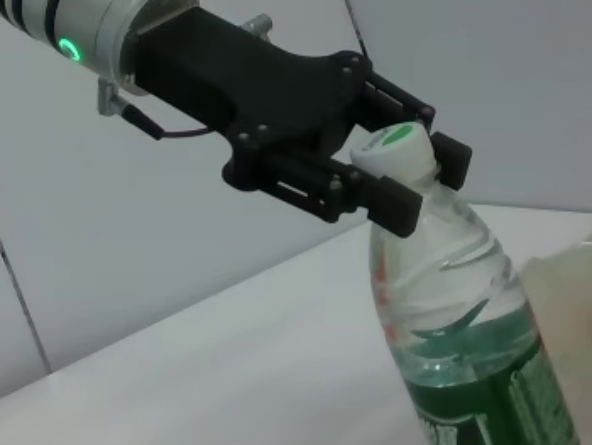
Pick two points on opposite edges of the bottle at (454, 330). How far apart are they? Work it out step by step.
Actual size ≈ 6.3 cm
Edges: (391, 354), (530, 302)
Size in pixels = sqrt((530 - 391)^2 + (354 - 302)^2) = 148 px
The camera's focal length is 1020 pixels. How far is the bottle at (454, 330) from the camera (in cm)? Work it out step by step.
Depth = focal length * actual size / size in pixels = 1020 * 6.3 / 148 = 43.4 cm
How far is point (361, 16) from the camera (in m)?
1.046
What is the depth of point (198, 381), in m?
0.766
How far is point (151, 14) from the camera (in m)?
0.458
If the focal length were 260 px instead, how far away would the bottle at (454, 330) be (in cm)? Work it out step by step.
Depth = focal length * actual size / size in pixels = 260 * 6.3 / 148 = 11.1 cm
